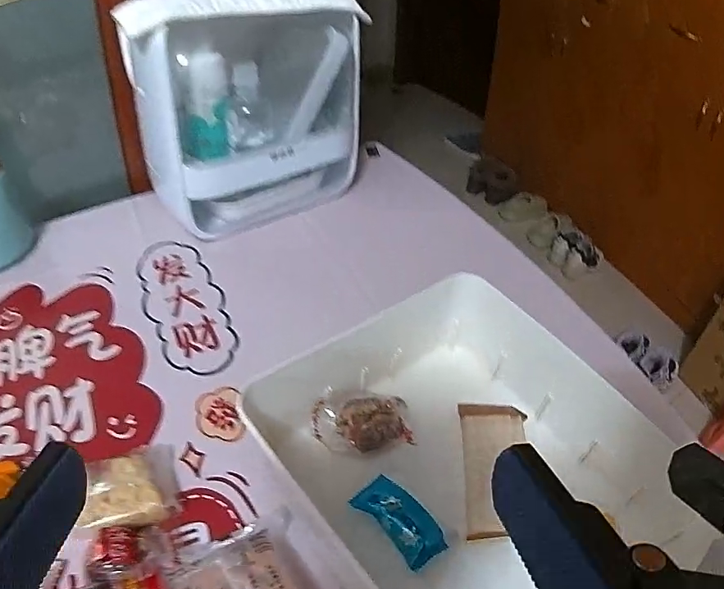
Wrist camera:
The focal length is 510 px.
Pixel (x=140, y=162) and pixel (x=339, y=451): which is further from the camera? pixel (x=140, y=162)
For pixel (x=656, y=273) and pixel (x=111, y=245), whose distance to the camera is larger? pixel (x=656, y=273)
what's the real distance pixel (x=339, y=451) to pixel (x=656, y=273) about 1736 mm
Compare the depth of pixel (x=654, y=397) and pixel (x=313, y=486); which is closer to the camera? pixel (x=313, y=486)
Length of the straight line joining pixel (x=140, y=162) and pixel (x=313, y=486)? about 539 mm
